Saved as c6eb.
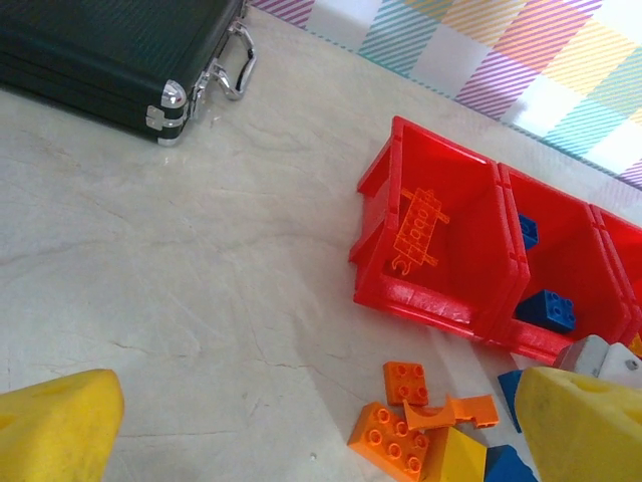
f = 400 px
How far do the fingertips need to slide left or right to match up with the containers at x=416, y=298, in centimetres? Maybe 8.1 cm to the right.
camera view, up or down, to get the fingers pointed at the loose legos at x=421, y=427 Down, as the camera sees it.
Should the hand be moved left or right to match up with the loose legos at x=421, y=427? Pretty sure it's right.
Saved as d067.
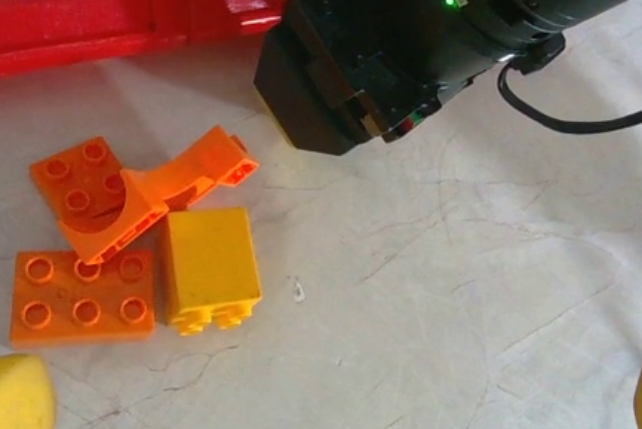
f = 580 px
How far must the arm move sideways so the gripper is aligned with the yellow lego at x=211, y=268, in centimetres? Probably 4.9 cm to the left.
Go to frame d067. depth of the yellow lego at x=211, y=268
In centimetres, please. Looks like 22.2 cm.
